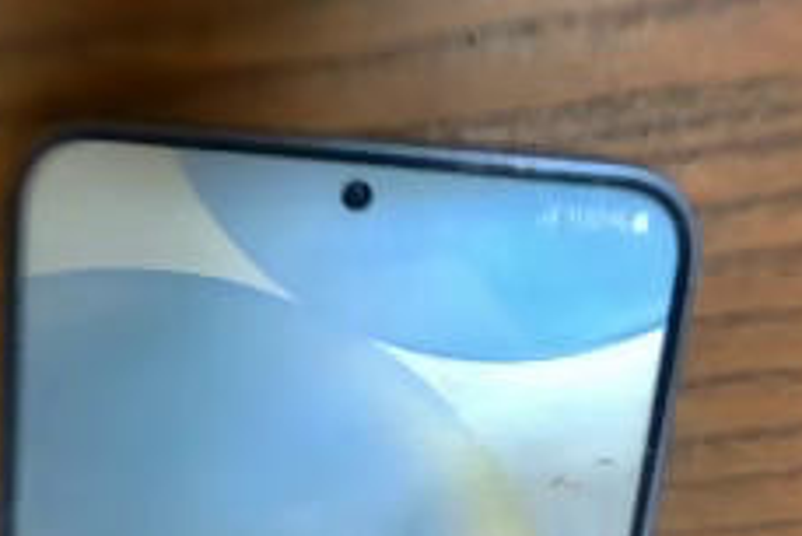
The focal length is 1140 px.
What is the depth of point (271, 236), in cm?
12.5
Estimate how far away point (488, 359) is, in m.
0.128
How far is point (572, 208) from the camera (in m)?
0.124
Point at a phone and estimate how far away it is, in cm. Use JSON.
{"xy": [348, 334], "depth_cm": 12.7}
